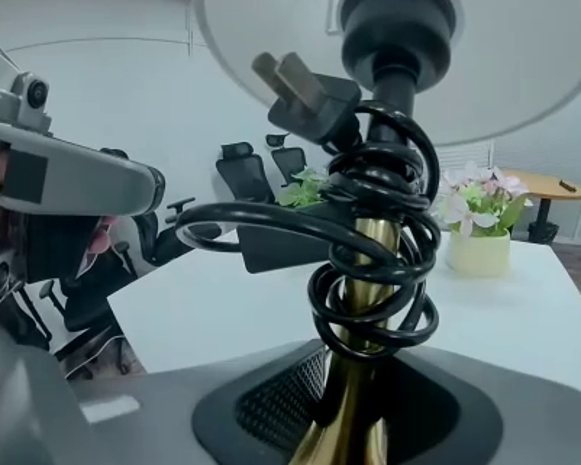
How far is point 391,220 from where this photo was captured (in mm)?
74

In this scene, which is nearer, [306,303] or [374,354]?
[374,354]

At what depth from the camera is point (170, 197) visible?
1894 millimetres

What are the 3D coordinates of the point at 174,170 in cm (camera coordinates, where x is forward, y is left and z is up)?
(188.3, 102.5, 52.8)

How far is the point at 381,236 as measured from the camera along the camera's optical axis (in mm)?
74

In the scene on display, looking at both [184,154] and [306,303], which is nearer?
[306,303]

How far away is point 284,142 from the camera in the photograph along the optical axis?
262.4 cm

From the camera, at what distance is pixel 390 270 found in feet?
0.223

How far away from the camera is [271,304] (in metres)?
0.362

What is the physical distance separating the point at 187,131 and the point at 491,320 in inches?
91.03

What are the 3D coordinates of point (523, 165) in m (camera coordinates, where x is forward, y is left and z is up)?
(1.189, -2.019, 0.637)

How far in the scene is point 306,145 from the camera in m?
2.765

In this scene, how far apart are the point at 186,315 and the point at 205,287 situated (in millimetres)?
78

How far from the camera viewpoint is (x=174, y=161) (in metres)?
1.869

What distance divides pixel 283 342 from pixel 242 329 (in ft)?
0.240

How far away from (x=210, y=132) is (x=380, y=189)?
2.318 meters

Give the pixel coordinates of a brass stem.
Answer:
[341,449]

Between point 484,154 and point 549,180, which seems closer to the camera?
point 549,180
